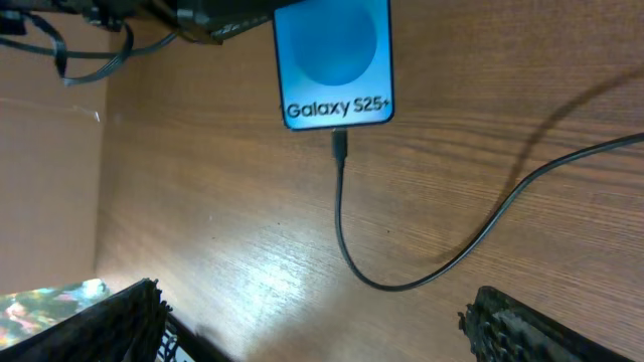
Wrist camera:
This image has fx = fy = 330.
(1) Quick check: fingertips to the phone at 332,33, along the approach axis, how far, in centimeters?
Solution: Approximately 15.4 cm.
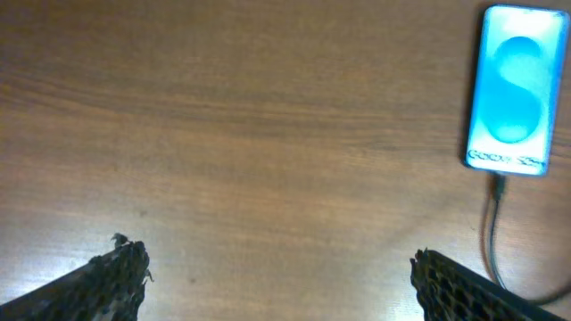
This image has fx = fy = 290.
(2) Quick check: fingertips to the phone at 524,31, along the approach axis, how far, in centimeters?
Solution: Approximately 23.4 cm.
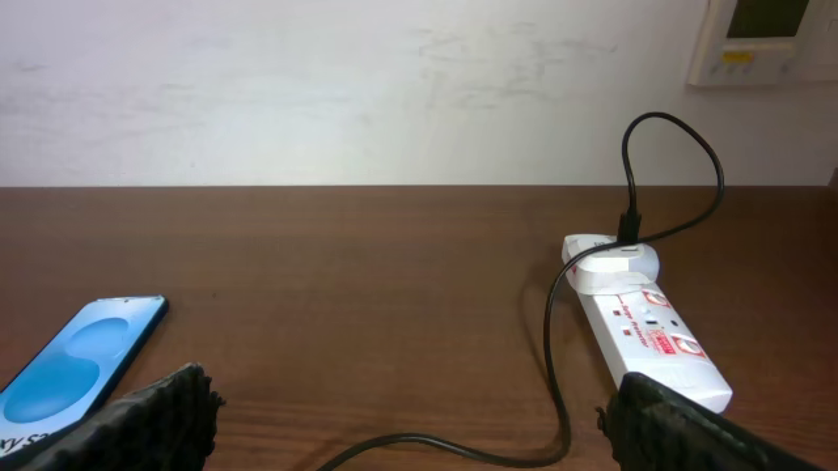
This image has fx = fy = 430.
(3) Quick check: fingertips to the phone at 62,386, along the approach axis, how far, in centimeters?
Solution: Approximately 15.5 cm.
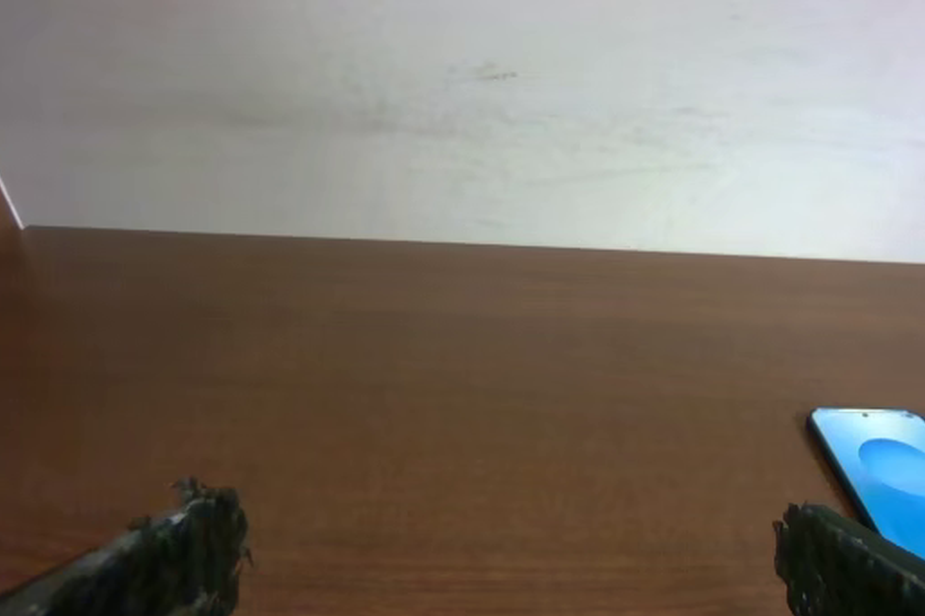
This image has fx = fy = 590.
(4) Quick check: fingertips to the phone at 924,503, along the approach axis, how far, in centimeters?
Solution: Approximately 17.2 cm.
